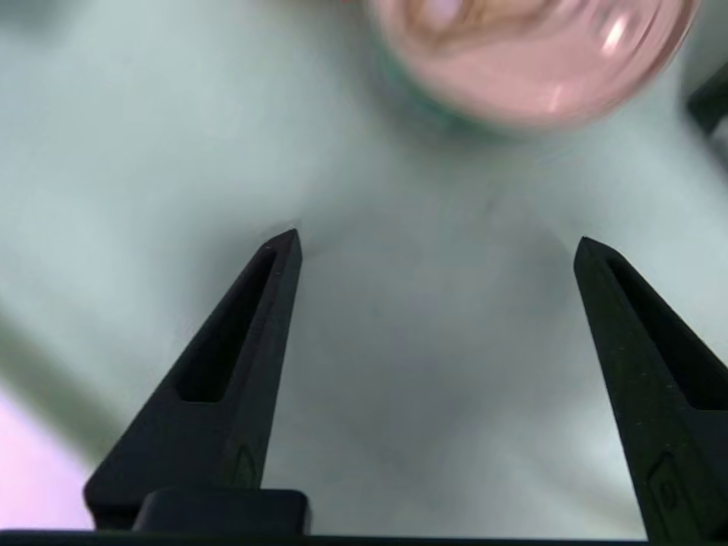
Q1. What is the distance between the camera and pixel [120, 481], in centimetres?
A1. Approximately 6.4cm.

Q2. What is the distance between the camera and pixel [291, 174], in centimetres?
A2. Approximately 11.6cm.

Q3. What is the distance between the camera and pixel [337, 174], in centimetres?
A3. Approximately 11.7cm.

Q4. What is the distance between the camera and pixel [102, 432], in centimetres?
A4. Approximately 11.8cm.

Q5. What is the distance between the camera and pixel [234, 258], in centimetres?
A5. Approximately 11.8cm.

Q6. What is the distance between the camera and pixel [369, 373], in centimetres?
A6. Approximately 12.1cm.

